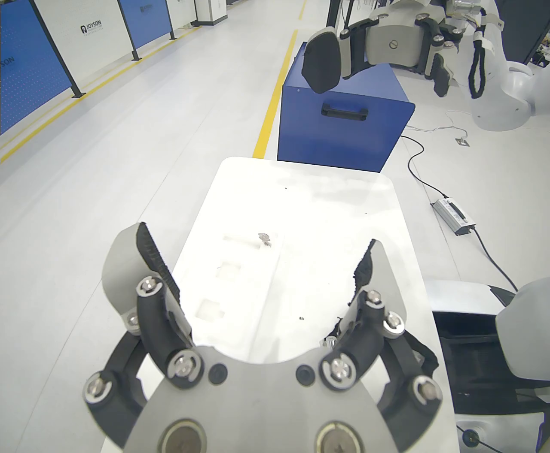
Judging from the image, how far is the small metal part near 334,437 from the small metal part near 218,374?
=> 33 mm
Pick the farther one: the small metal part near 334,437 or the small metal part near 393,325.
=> the small metal part near 393,325
